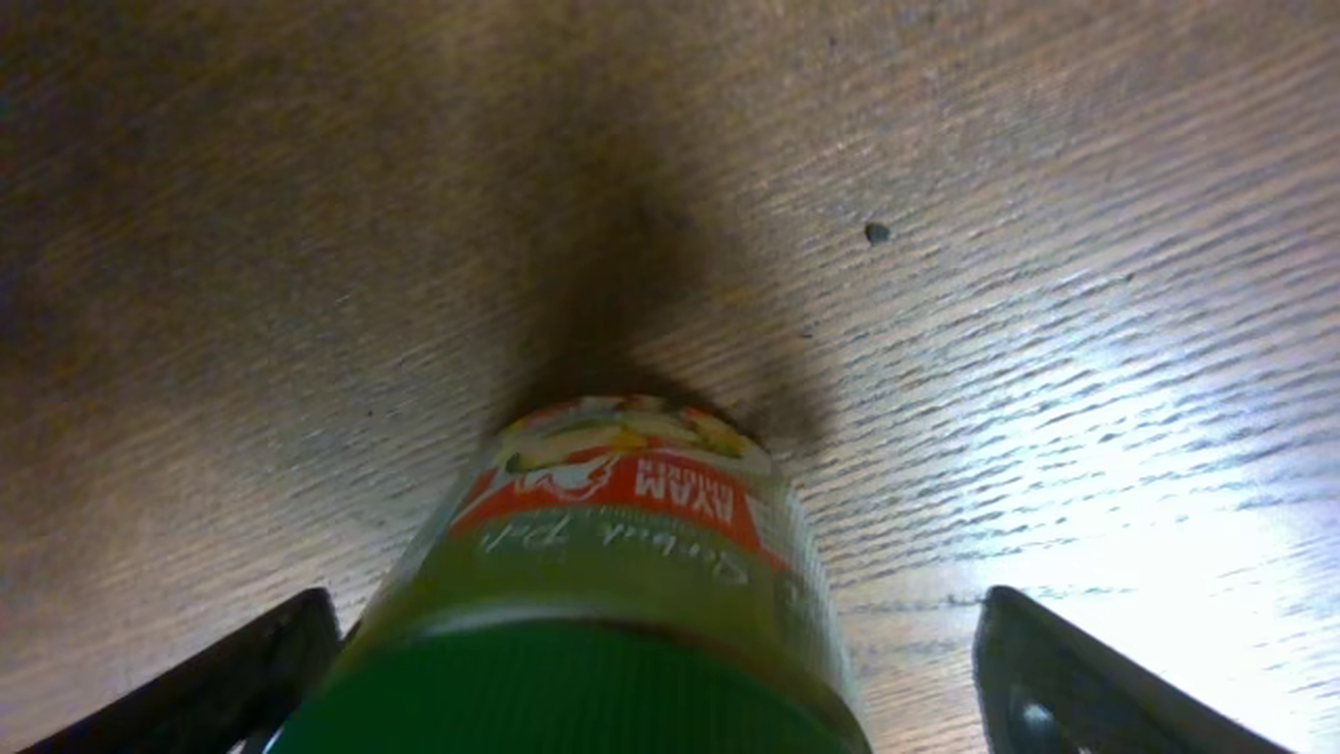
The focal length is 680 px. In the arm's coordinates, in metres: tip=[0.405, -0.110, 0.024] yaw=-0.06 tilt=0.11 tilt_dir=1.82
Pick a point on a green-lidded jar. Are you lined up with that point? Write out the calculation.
Green-lidded jar: at (597, 618)
Spot straight below the gripper: (670, 506)
Gap right in the image ≈ -0.005 m
Gap up in the image ≈ 0.022 m (measured parallel to the ground, though from here the point appears below the landing spot)
Image right, in the arm's axes = (cos(yaw), sin(yaw)) = (cos(-0.06), sin(-0.06)) = (0.998, -0.060)
Image up, in the arm's axes = (-sin(yaw), cos(yaw)) = (0.060, 0.998)
Move = gap right × image right + gap up × image up = -0.005 × (0.998, -0.060) + 0.022 × (0.060, 0.998) = (-0.004, 0.022) m
Target = tip + move = (0.405, -0.110) + (-0.004, 0.022) = (0.401, -0.088) m
Length of the move = √((-0.004)² + 0.022²) = 0.022 m
Lined up (within 0.02 m)? 0.022 ≥ 0.02, so no
